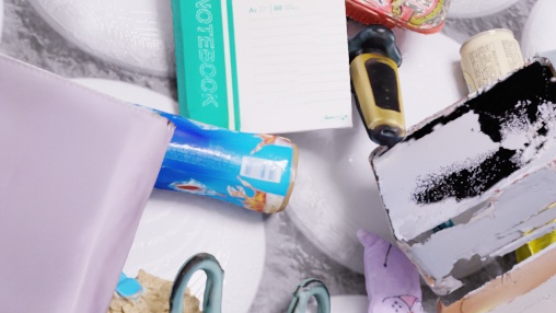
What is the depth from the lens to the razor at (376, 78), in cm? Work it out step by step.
Opposite edges: (372, 25), (381, 146)
Physical size across the view ≈ 10.5 cm
Size in pixels = √((381 − 372)² + (146 − 25)²) = 121 px
Focal length ≈ 1000 px
Depth = focal length × physical size / size in pixels = 1000 × 10.5 / 121 = 86.8 cm
